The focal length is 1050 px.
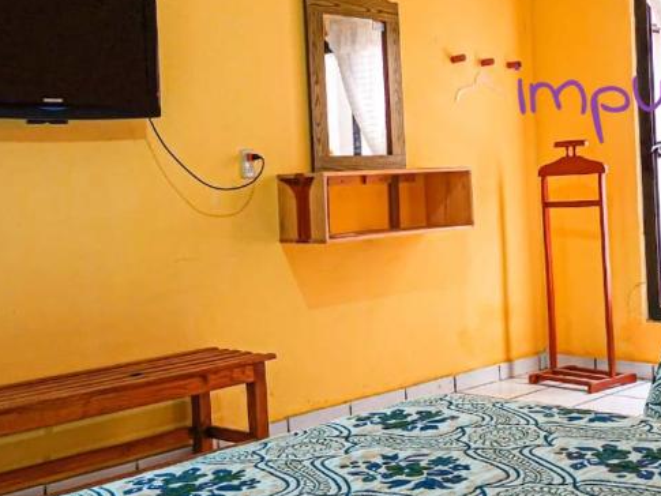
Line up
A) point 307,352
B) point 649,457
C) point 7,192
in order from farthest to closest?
point 307,352 > point 7,192 > point 649,457

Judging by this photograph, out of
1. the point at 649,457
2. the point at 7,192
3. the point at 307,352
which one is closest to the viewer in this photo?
the point at 649,457

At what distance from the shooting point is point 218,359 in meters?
3.82

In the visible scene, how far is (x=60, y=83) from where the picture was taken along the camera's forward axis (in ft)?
11.7

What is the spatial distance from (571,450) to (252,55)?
9.26 feet

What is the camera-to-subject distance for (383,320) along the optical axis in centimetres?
475

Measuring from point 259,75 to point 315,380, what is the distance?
50.7 inches

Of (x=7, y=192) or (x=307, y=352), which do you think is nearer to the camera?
(x=7, y=192)

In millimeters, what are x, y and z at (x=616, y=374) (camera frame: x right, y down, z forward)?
(1423, 632, 5117)

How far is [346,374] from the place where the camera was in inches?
181

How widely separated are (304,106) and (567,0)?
1.73 m

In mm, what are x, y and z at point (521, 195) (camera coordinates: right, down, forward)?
(1005, -276, 5451)

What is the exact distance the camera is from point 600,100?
520 cm

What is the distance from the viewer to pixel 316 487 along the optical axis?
1678 millimetres

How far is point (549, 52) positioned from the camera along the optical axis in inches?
213

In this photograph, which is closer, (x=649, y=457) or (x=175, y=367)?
(x=649, y=457)

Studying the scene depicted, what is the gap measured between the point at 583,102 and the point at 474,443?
3732 mm

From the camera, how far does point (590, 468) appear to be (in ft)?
5.45

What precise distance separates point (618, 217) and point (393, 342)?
54.6 inches

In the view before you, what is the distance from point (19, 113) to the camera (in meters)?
3.47

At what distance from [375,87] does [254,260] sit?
3.28ft

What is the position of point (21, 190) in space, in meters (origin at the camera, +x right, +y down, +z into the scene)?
(-1.01, -0.20, 3.64)
